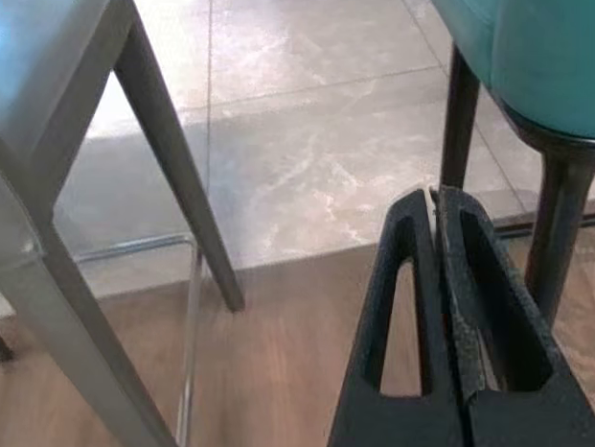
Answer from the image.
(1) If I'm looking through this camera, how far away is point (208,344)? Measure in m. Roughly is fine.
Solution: 1.0
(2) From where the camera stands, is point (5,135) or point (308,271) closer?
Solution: point (5,135)
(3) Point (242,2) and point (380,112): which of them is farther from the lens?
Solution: point (242,2)
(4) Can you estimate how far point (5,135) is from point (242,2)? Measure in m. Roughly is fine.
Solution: 1.7
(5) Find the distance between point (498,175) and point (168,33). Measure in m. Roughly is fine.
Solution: 1.2
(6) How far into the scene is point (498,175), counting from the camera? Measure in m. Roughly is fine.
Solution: 1.2
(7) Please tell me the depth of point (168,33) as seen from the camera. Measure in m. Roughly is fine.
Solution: 1.9
